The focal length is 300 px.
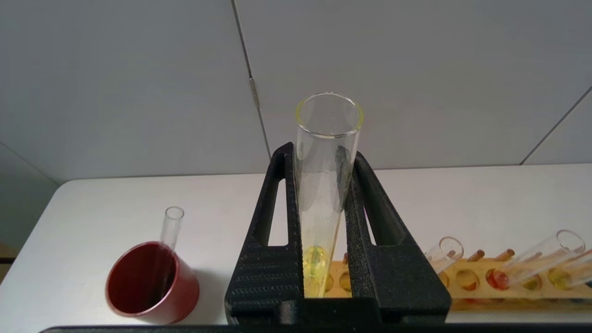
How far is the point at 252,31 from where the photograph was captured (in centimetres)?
30.9

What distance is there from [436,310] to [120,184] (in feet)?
1.905

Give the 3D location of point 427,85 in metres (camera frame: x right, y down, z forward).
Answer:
(0.165, -0.096, 0.364)

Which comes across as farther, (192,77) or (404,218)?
(404,218)

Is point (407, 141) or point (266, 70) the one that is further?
point (407, 141)

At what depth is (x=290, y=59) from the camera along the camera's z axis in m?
0.335

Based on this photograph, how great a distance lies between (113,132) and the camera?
1.431 feet

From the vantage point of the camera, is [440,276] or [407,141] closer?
[440,276]

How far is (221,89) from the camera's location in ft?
1.212

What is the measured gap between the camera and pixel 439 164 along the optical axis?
498mm

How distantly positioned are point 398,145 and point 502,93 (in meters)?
0.146

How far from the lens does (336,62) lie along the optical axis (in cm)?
33.7

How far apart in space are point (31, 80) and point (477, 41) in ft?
1.711

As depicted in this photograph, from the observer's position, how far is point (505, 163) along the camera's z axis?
1.622ft

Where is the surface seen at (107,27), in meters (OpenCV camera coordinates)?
(-0.193, -0.142, 0.307)

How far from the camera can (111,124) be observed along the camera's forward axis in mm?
423

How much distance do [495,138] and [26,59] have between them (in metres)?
0.624
